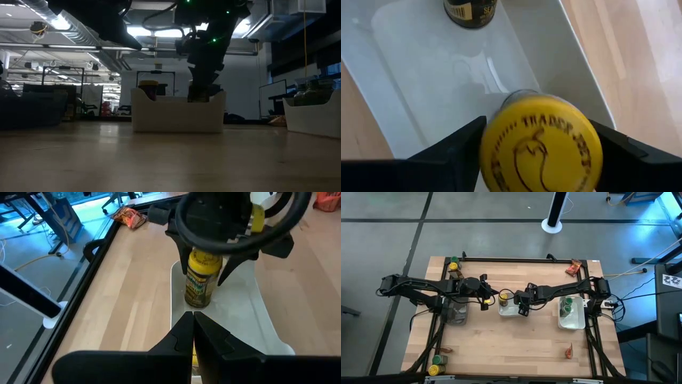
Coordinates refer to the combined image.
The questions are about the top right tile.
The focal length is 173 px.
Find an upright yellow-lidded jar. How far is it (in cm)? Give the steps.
Position in the image: (541, 144)
Endpoints: (481, 141), (600, 141)
Size in the image = 600 - 481 = 119 px
Actual size: about 4.7 cm
Depth = focal length * actual size / size in the image = 173 * 4.7 / 119 = 6.8 cm
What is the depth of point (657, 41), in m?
0.226
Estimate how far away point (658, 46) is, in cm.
22.6
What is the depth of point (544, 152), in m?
0.065
